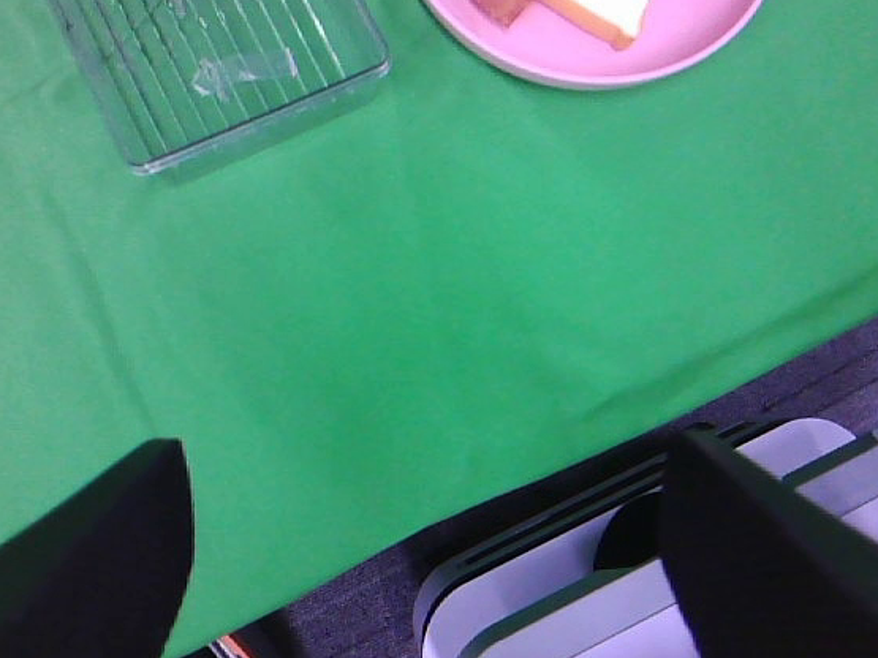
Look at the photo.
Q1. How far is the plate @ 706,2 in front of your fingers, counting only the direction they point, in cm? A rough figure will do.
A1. About 35 cm along the axis.

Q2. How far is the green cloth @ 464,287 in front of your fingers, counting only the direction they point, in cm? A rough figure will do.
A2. About 28 cm along the axis.

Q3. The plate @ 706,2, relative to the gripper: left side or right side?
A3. Hmm, right.

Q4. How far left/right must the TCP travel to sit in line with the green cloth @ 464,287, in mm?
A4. 25 mm right, roughly.

